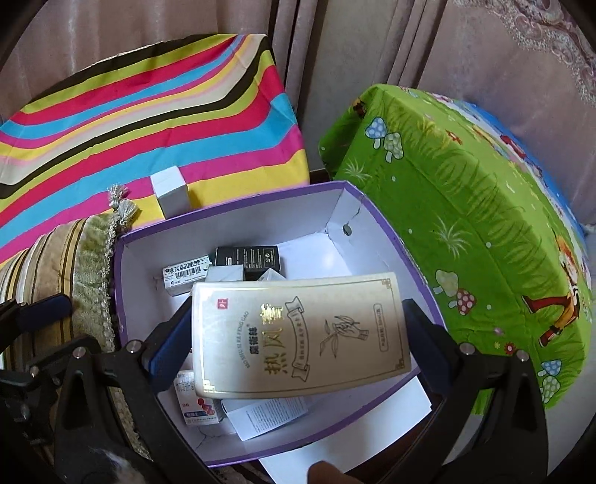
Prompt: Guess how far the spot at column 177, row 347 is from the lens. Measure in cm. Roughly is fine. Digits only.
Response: 7

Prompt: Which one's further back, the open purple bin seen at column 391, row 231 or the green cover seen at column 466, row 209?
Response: green cover

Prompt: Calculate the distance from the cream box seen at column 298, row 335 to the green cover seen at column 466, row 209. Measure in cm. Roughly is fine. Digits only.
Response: 35

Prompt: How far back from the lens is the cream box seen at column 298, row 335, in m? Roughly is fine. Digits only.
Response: 0.08

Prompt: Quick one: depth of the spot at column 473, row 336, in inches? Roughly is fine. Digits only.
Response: 13

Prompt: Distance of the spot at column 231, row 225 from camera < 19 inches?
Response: Yes.

